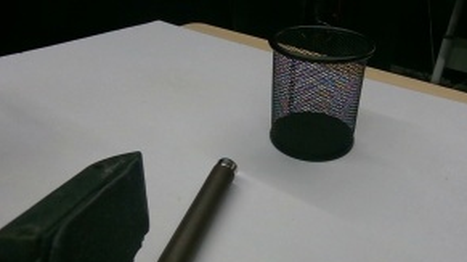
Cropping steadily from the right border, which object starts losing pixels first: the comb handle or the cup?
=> the cup
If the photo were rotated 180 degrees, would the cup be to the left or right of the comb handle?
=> left
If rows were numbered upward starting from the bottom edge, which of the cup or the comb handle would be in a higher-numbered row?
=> the cup
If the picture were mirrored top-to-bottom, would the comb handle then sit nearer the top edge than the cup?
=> yes
